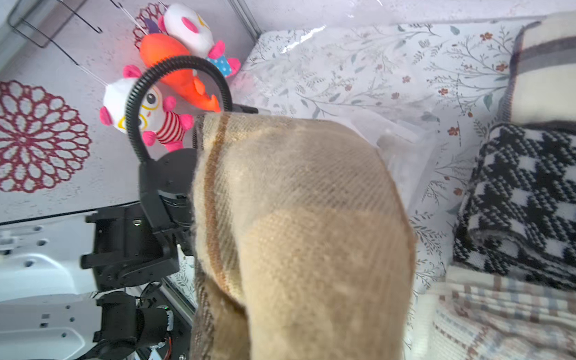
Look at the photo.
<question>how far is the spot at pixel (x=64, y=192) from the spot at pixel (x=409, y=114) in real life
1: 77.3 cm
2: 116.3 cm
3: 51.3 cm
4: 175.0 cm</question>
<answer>1</answer>
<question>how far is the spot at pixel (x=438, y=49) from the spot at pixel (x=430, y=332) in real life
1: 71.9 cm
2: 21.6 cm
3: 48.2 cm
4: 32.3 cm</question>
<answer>3</answer>
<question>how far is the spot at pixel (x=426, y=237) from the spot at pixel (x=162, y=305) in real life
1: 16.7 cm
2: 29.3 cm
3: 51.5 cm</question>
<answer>3</answer>
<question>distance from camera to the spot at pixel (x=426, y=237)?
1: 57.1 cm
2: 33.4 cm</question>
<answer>2</answer>
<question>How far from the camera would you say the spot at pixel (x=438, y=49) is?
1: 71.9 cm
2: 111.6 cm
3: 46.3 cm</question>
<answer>3</answer>
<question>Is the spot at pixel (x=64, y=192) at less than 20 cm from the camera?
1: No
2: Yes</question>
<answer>1</answer>
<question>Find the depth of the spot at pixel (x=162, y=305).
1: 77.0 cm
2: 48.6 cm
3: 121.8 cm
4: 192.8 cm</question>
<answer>2</answer>
